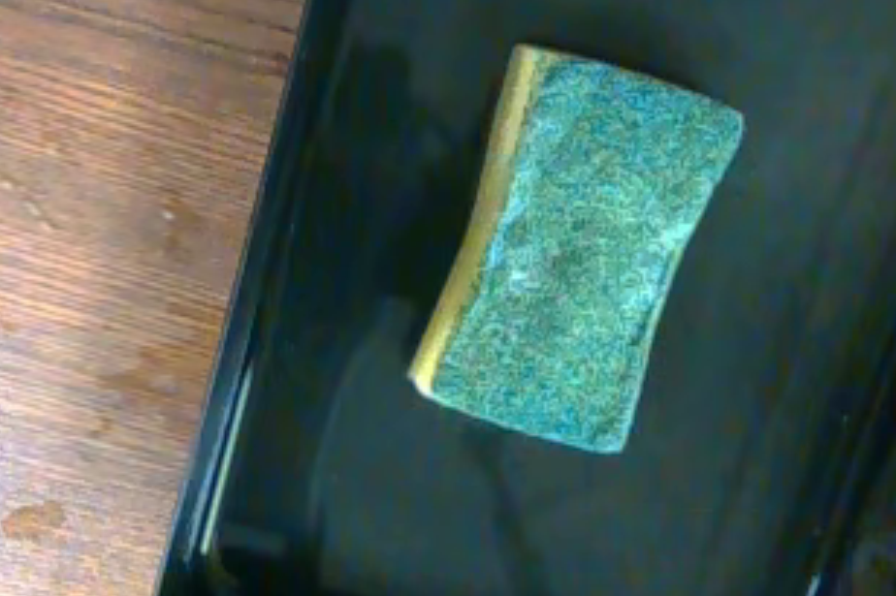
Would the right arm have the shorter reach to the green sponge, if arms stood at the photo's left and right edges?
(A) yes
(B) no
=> A
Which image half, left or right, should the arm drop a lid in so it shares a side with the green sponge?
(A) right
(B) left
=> A
